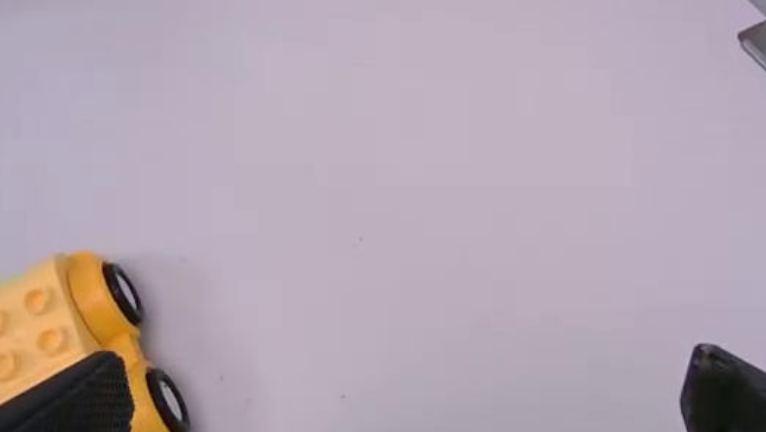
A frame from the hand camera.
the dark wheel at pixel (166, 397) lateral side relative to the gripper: Left.
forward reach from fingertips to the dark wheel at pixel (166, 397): 3.2 in.
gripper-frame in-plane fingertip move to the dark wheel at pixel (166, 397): 3.4 in left and 3.7 in down.
